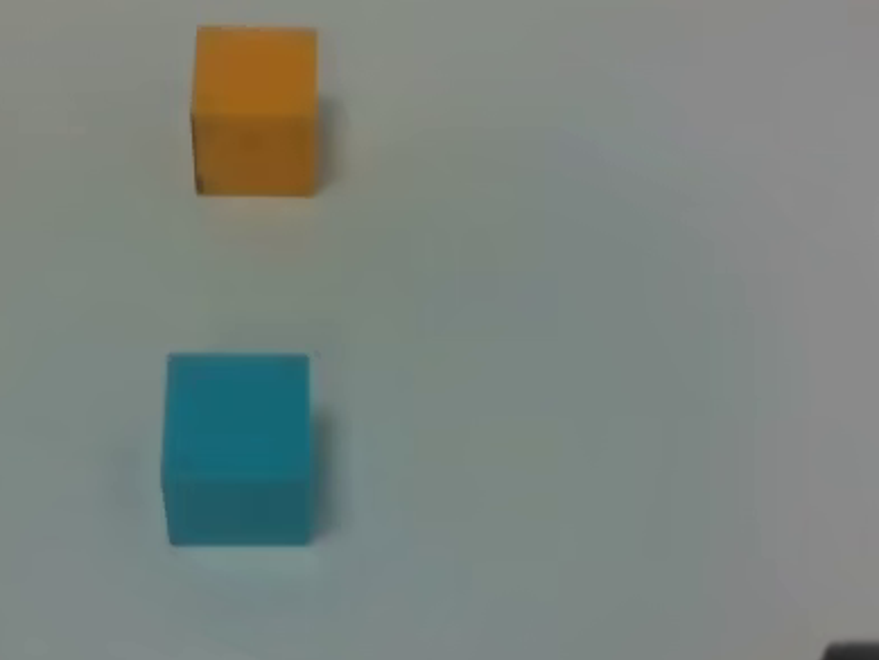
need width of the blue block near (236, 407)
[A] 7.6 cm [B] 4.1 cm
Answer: [B]
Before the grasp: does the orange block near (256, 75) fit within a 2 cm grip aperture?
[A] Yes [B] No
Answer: [B]
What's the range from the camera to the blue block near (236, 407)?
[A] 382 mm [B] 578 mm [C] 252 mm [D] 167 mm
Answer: [A]
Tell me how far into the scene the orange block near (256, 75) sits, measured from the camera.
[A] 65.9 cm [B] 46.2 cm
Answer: [B]
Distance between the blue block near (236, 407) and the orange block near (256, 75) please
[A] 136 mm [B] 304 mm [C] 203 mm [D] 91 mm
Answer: [A]
